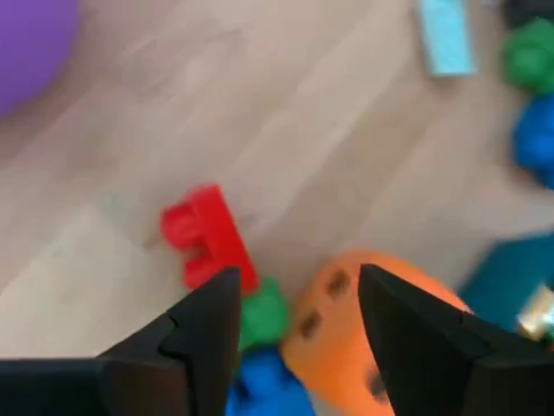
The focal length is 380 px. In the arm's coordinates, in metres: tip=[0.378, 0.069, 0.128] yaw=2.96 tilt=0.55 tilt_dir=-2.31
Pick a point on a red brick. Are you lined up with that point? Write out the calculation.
Red brick: at (208, 235)
Where the gripper would land: (216, 264)
Offset right in the image ≈ -0.010 m
Offset up in the image ≈ 0.016 m
Image right, in the arm's axes = (cos(yaw), sin(yaw)) = (cos(2.96), sin(2.96)) = (-0.984, 0.181)
Image up, in the arm's axes = (-sin(yaw), cos(yaw)) = (-0.181, -0.984)
Move = offset right · image right + offset up · image up = -0.010 · (-0.984, 0.181) + 0.016 · (-0.181, -0.984) = (0.007, -0.018) m
Target = tip + move = (0.378, 0.069) + (0.007, -0.018) = (0.385, 0.051) m
Distance to move = √(0.007² + (-0.018)²) = 0.019 m
Lined up (within 0.02 m)? 0.019 < 0.02, so yes
